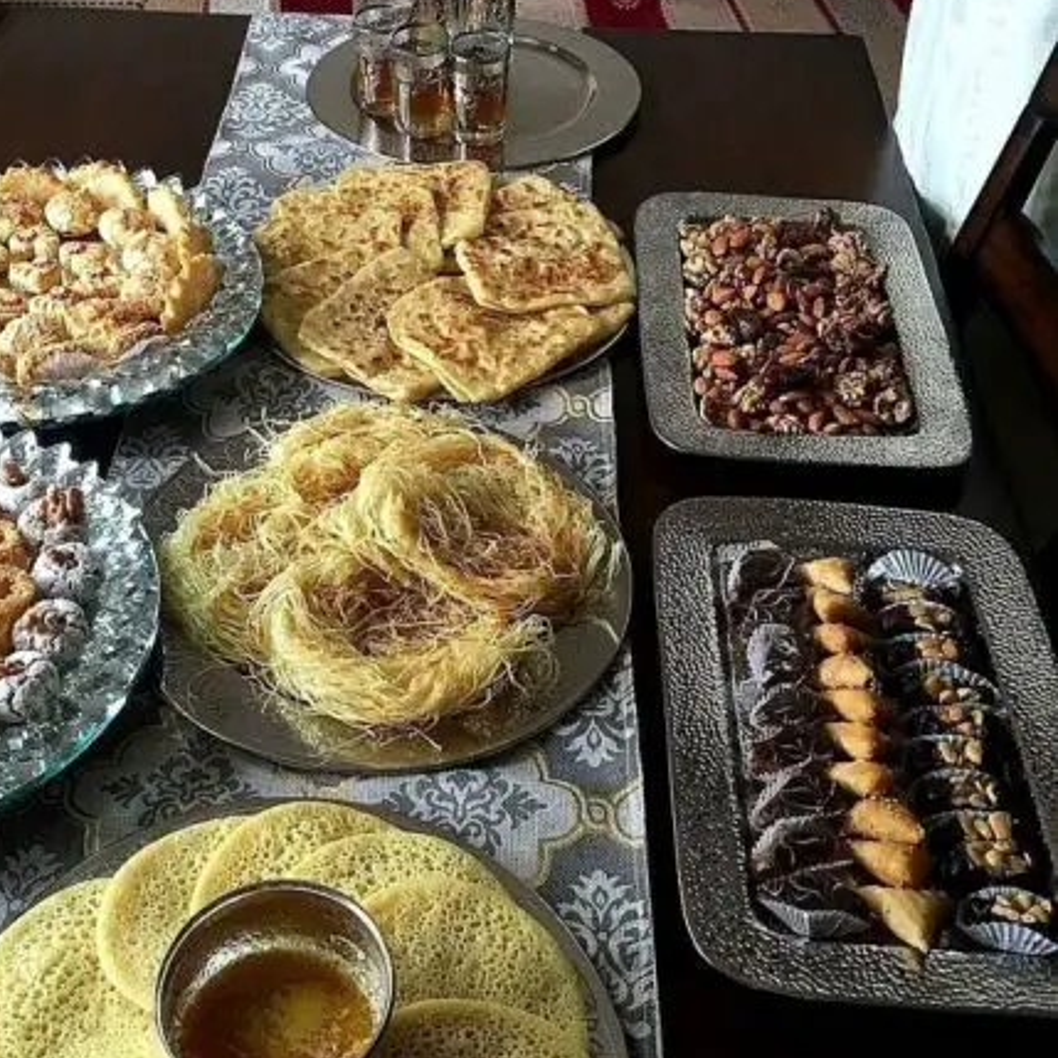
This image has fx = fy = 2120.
### how far is it the metal serving tray at (908, 311) to the plate of pancakes at (442, 279)
Use a full sentence.
The segment joining the metal serving tray at (908, 311) and the plate of pancakes at (442, 279) has a length of 37 centimetres.

### I need to know which of the surface at (546, 233) and the surface at (311, 637) is farther from the camera. Use a full sentence.
Between the surface at (311, 637) and the surface at (546, 233), the one that lies farther from the camera is the surface at (546, 233).

### Check if the surface at (955, 911) is closer to camera than the metal serving tray at (908, 311). True or false?
True.

### the depth at the plate of pancakes at (442, 279)? Use a full sentence.
The depth at the plate of pancakes at (442, 279) is 174 centimetres.

### Give me the range from the camera to the round silver platter at (348, 746). Use a full sentence.
Looking through the camera, the round silver platter at (348, 746) is about 135 centimetres away.

### What's the distance to the surface at (383, 501) from the camera position? Use a full sentence.
The camera sees the surface at (383, 501) at a depth of 146 centimetres.

